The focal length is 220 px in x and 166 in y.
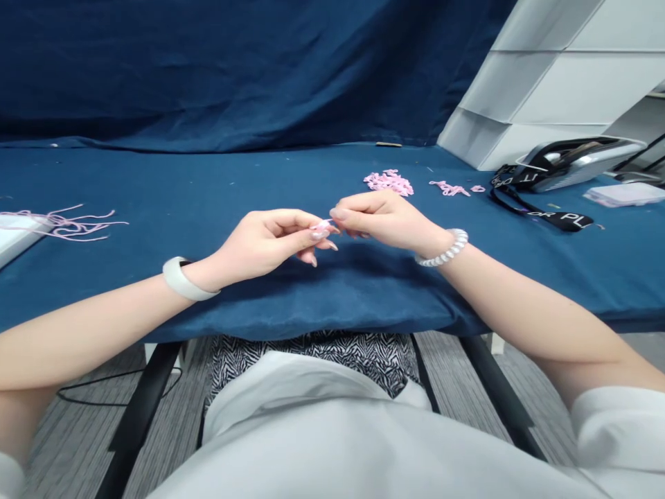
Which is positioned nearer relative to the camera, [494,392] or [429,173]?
[494,392]

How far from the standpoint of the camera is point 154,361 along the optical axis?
297 millimetres

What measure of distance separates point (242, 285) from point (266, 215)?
0.126 metres

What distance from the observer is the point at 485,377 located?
0.336 meters

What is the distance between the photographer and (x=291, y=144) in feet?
2.059

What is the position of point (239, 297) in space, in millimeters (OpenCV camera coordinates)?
(-106, 72, 241)

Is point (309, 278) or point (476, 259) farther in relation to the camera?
point (309, 278)

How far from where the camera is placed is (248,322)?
0.730 feet

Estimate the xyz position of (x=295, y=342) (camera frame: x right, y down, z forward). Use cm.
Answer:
(-7.1, 23.6, 41.2)

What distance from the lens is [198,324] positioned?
0.707ft

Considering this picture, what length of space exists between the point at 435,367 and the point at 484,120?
105.9 centimetres

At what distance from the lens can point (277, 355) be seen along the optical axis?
14.32 inches

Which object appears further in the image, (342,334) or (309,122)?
(309,122)

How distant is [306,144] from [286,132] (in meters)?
0.093

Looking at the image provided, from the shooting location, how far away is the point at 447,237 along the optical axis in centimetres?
21.6

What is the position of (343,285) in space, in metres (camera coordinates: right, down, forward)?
(0.012, 0.057, 0.265)

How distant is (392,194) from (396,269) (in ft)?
0.458

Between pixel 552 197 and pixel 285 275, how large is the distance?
59.9 centimetres

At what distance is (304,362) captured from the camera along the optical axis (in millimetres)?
336

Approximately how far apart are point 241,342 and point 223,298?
22.9 centimetres

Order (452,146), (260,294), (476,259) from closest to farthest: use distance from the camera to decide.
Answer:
(476,259) → (260,294) → (452,146)

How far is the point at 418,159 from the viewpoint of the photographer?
2.040ft

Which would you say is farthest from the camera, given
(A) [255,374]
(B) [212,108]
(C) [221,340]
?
(B) [212,108]
